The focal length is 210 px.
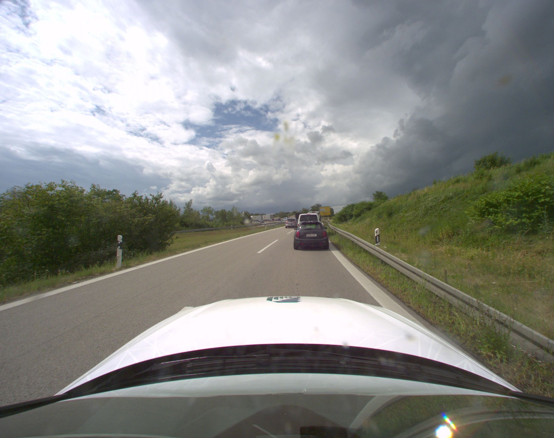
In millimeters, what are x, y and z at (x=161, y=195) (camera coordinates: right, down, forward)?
(-9541, -1733, 16619)

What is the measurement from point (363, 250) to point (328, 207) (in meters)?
70.8

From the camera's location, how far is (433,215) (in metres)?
14.5

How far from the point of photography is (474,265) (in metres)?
5.87

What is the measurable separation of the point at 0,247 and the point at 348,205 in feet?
194

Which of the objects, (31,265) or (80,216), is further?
(80,216)

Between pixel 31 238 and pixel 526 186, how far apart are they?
22311 mm

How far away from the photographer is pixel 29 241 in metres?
9.58

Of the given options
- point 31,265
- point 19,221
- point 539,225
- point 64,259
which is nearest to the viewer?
point 539,225

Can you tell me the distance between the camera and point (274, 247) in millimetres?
11202

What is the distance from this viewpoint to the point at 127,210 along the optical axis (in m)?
12.7

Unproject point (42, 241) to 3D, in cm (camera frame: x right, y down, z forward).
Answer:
(-1148, 113, 998)

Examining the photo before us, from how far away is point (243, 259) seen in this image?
7991mm

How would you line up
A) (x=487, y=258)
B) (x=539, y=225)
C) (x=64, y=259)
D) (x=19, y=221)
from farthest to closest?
1. (x=64, y=259)
2. (x=19, y=221)
3. (x=539, y=225)
4. (x=487, y=258)

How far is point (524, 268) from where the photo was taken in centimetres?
476

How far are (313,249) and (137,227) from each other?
13216 millimetres

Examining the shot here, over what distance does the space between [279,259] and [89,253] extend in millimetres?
9728

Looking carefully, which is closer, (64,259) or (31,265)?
(31,265)

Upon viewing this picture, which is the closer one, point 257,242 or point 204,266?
point 204,266

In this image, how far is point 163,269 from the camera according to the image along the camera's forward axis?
21.9 feet

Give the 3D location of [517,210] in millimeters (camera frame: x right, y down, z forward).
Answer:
(9823, -311, 8615)

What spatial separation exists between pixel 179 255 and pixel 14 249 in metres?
8.03

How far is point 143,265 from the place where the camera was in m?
7.35
